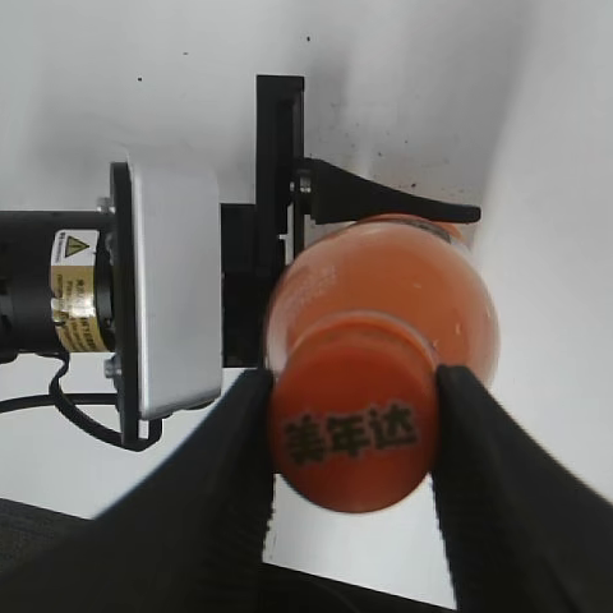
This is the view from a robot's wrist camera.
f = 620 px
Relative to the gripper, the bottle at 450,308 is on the right.
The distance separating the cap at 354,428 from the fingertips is 1 inch.
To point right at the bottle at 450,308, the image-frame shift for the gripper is up.
